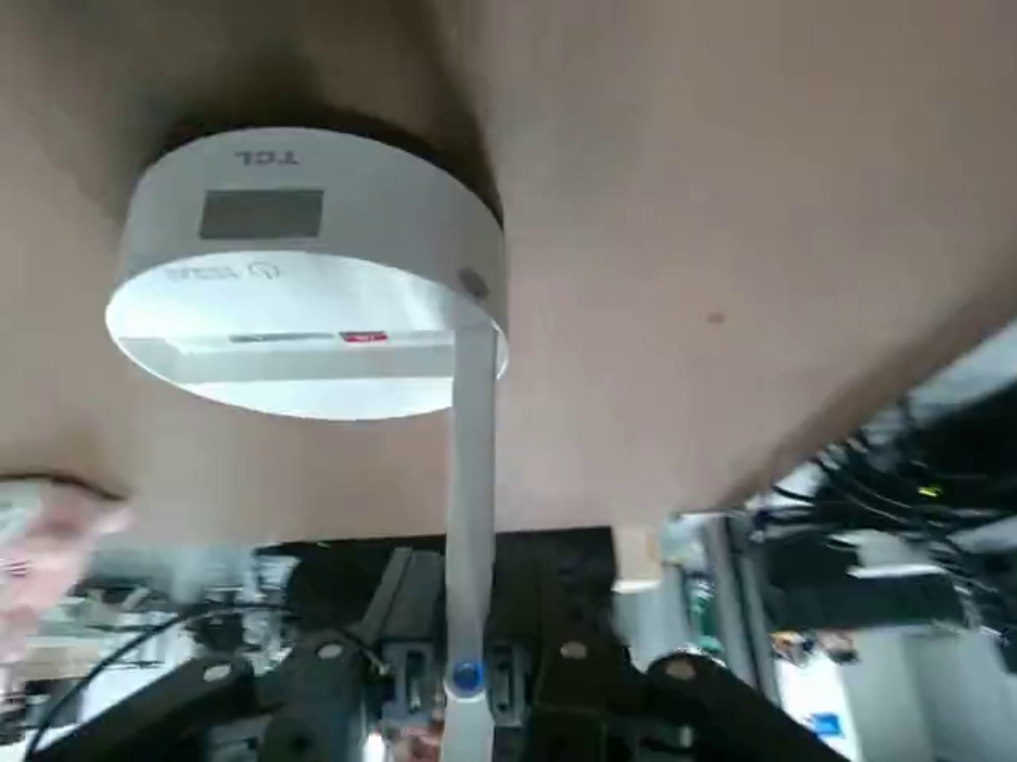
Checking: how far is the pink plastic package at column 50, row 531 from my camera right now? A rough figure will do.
Approx. 38 cm
